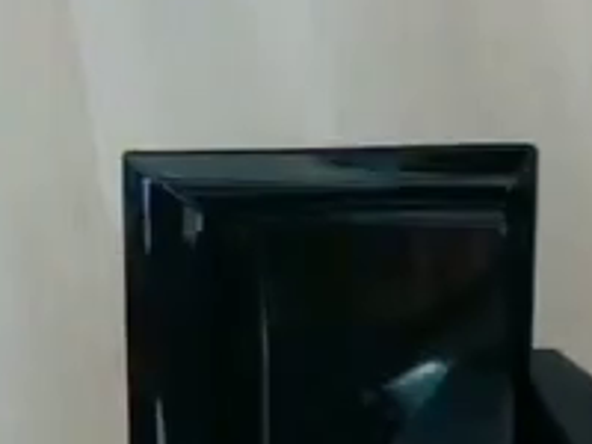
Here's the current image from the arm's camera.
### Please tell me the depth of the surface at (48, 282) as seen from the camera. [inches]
I'd estimate 6.8 in.

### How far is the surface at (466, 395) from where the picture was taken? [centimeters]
It's 9.0 cm away.

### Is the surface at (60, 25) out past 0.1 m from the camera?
yes

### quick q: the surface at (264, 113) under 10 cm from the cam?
no

